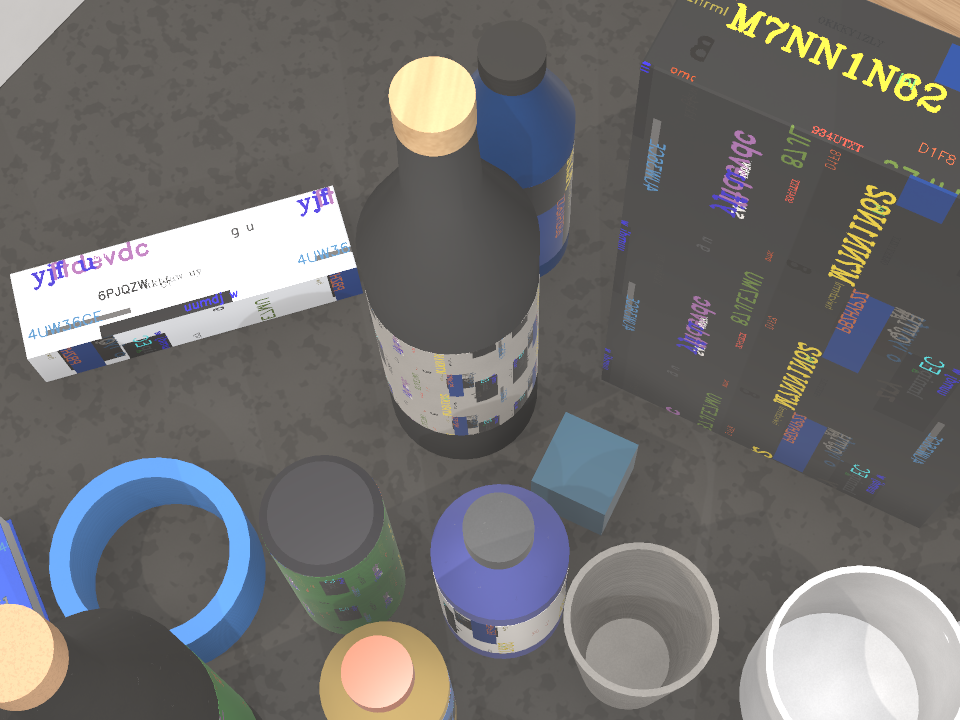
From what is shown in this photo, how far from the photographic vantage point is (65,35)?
2.990ft

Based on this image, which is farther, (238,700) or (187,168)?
(187,168)

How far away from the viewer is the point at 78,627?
569 mm

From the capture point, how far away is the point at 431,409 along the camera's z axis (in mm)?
748

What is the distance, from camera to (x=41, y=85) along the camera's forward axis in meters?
0.90

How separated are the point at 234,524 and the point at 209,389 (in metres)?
0.10

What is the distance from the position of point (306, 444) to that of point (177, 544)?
0.269 ft

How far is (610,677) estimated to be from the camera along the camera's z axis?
770 millimetres

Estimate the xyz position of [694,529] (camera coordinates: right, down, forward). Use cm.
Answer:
(10.8, 8.5, 79.9)

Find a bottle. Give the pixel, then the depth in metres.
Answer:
(386, 676), 0.659 metres

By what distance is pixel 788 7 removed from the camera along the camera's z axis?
0.54 m

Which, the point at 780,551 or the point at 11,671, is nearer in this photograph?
the point at 11,671

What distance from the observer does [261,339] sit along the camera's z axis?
2.761 feet

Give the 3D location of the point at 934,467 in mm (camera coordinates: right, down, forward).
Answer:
(205, 49, 718)

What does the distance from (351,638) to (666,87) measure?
0.29 m

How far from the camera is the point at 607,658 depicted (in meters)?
0.77

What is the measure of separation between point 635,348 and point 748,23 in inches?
9.89

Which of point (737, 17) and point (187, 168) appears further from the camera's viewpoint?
point (187, 168)
